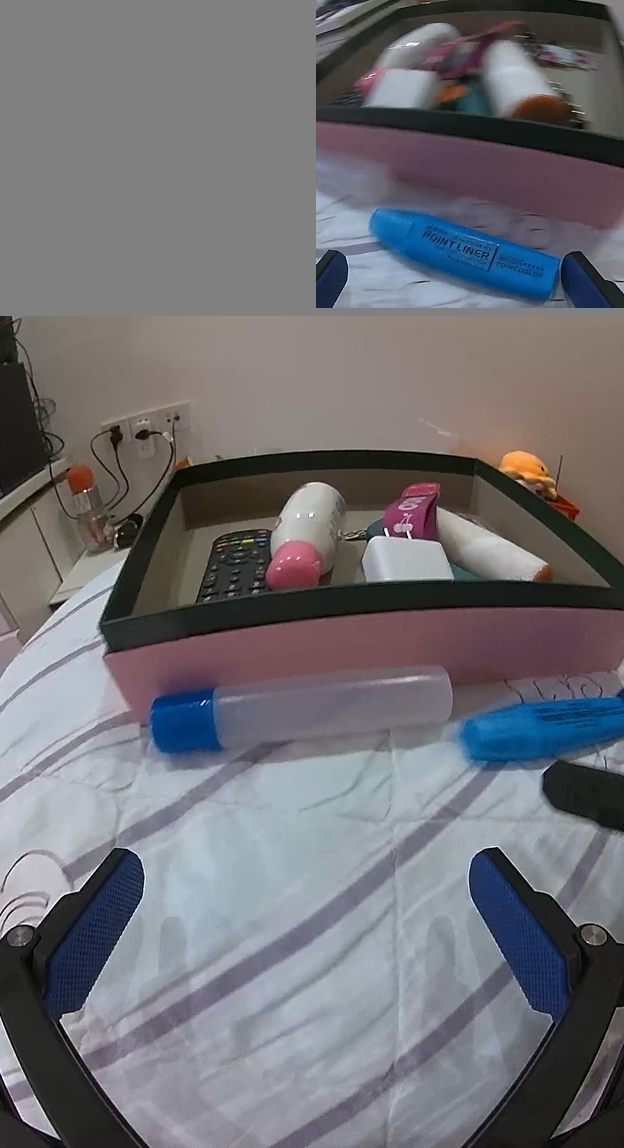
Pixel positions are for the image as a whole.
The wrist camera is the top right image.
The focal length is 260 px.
the marker at <465, 254> observed depth ... 11.0 centimetres
the point at <404, 28> vs the point at <439, 47> farther ... the point at <404, 28>
the point at <410, 173> depth value ... 16.1 centimetres
estimated 3D distance, the point at <320, 267> to the marker at <465, 254> ... 6.4 centimetres
the point at <498, 292> to the point at <482, 52> dist ... 16.7 centimetres
